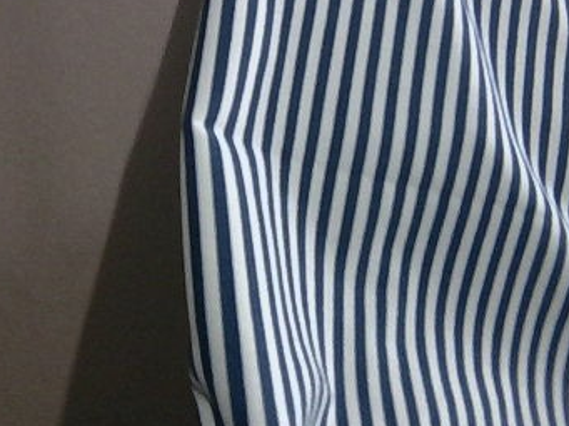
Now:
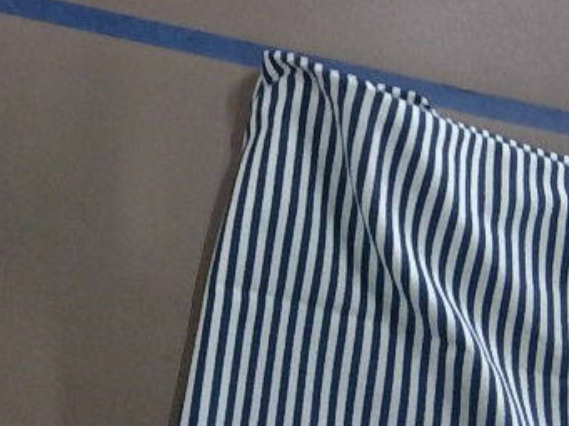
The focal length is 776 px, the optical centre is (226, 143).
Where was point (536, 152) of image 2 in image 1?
out of view
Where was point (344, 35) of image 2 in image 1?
out of view
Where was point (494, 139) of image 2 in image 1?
out of view
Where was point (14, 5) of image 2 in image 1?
out of view
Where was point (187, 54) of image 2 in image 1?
out of view
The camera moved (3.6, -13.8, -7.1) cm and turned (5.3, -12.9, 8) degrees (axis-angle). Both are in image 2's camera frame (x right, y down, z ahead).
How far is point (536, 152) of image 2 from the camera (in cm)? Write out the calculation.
Same point in image 1: out of view, so can't triangulate
Estimated depth ≈ 30.1 cm
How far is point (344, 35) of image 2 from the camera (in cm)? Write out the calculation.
Same point in image 1: out of view, so can't triangulate
Estimated depth ≈ 31.1 cm
